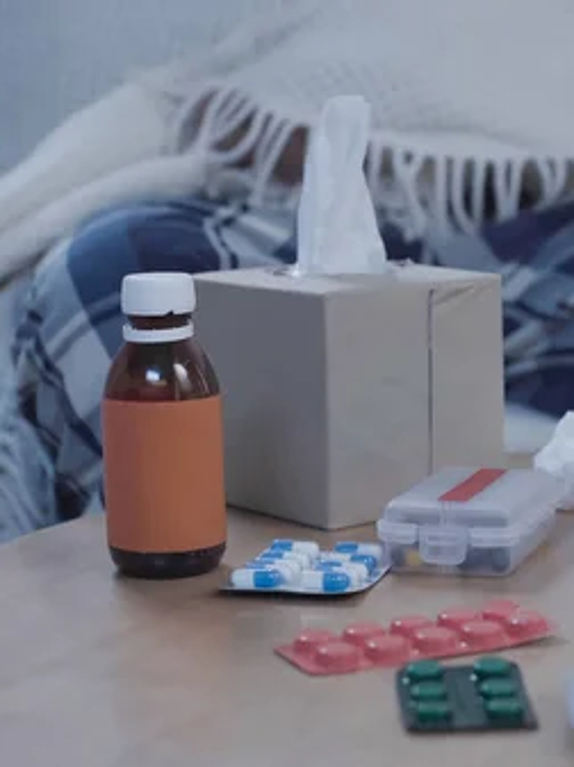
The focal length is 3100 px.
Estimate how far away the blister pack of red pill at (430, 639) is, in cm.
130.1
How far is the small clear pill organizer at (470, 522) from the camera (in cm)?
141.2
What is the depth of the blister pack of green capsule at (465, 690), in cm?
123.7
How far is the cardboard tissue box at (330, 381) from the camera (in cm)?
150.1
